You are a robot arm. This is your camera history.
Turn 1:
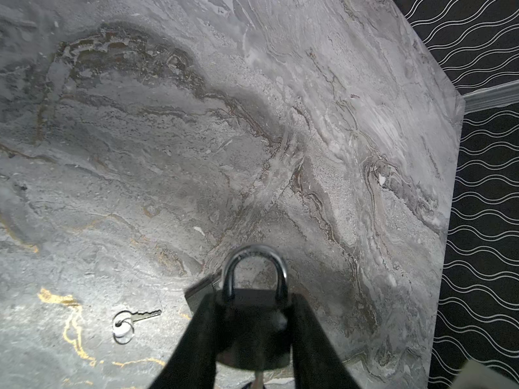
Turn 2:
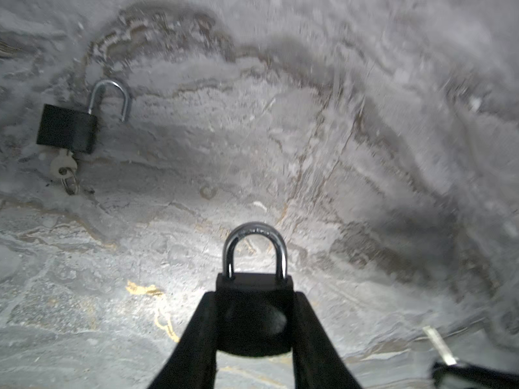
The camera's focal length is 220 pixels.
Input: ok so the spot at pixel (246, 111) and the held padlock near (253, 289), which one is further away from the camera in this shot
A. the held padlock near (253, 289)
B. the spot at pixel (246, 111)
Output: B
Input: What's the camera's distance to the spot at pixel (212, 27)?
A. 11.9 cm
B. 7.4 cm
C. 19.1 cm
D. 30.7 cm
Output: C
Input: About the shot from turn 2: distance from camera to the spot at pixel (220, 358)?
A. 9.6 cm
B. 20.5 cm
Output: B
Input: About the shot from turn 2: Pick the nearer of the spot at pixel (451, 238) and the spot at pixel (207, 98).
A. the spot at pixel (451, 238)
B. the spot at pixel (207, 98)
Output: B
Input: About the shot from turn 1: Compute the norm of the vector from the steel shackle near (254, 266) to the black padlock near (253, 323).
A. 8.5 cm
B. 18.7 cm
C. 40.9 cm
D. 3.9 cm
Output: B
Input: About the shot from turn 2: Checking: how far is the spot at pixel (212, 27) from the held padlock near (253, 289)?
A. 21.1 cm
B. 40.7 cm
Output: A
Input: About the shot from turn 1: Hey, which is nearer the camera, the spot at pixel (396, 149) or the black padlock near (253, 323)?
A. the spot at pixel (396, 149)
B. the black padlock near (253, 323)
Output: B
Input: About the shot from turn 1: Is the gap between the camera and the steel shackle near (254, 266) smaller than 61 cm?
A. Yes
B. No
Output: A
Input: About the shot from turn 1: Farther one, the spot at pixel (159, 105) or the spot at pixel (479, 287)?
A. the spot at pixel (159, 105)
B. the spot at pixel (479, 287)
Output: B
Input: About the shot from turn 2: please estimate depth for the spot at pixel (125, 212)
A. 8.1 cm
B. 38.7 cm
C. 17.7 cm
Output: C
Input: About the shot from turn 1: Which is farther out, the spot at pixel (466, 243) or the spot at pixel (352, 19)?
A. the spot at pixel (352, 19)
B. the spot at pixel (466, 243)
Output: B
